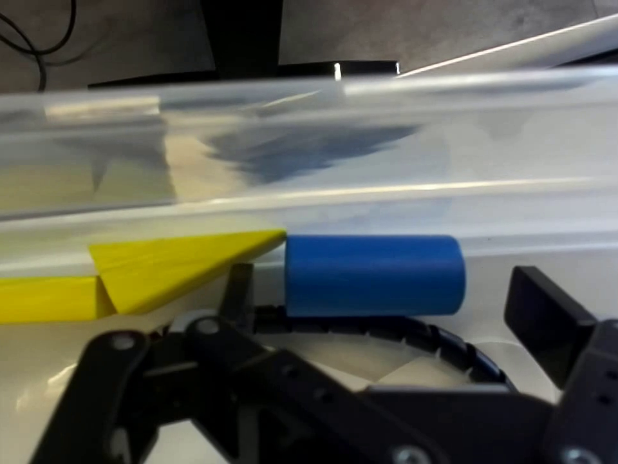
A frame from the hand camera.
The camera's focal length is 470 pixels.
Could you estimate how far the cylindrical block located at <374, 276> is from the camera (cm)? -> approx. 16.3 centimeters
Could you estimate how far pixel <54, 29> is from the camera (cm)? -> approx. 103.9 centimeters
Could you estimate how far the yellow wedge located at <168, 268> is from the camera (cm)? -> approx. 15.1 centimeters
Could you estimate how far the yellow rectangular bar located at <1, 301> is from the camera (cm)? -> approx. 14.5 centimeters
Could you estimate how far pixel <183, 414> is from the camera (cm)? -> approx. 11.5 centimeters
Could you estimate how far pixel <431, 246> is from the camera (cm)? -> approx. 16.8 centimeters
